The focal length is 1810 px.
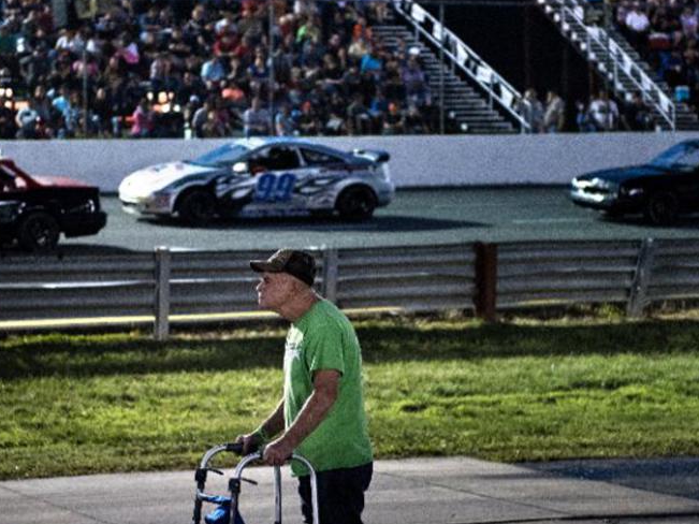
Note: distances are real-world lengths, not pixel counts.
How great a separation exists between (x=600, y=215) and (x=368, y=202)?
403 centimetres

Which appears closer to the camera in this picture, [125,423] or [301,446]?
[301,446]

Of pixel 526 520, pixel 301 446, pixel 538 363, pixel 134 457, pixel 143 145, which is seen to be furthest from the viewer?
pixel 143 145

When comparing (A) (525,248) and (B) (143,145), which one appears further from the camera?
(B) (143,145)

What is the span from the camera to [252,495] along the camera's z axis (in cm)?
1091

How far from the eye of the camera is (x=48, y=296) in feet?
57.4

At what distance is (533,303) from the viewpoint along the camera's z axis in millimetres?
19934

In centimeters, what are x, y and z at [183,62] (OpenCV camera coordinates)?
(-301, -360, 3276)

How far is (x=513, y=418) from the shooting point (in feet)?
47.0

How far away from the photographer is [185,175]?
90.2 feet

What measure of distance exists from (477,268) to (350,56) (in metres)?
15.4

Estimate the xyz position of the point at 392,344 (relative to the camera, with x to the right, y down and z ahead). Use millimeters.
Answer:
(427, 816, 17983)

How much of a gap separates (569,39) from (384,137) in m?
5.30

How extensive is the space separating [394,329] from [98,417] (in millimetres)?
5240

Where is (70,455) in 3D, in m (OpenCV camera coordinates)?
(-1.92, 1.33, 12.35)

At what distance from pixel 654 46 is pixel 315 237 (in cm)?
1476

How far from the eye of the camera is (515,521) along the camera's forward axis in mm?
10178

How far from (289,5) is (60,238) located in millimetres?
8867

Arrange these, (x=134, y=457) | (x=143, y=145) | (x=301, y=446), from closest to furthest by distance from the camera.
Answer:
(x=301, y=446), (x=134, y=457), (x=143, y=145)

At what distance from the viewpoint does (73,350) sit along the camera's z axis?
17.0 m

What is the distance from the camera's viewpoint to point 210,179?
1088 inches

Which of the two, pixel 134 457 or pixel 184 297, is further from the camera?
pixel 184 297

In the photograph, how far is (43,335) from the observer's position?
1768 cm
